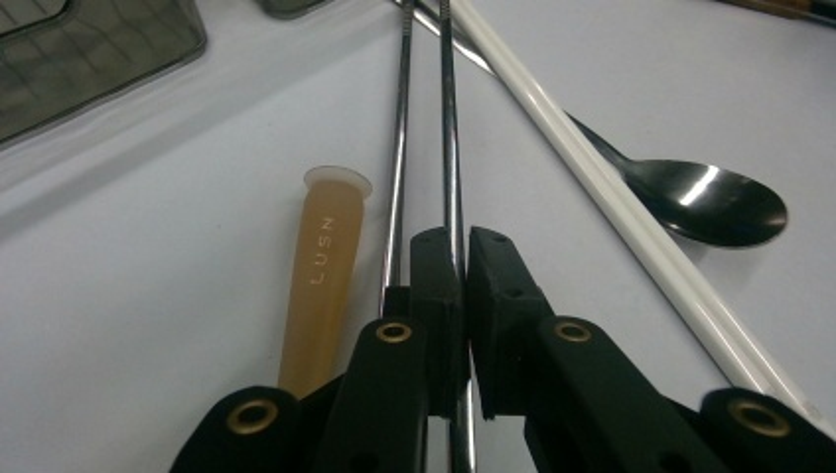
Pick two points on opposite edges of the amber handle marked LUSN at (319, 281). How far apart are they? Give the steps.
Actual size ≈ 1.6 cm
Opposite edges: (293, 278), (349, 286)
Size in the image = √((349 - 293)² + (286 - 278)²) = 57 px
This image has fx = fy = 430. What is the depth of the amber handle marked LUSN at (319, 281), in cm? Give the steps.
Distance = focal length × actual size / size in the image = 430 × 1.6 / 57 = 12.1 cm
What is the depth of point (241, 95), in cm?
15.9
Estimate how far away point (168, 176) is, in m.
0.142
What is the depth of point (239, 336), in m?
0.123
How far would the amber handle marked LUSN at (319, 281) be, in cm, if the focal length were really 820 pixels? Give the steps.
Distance = focal length × actual size / size in the image = 820 × 1.6 / 57 = 23.0 cm
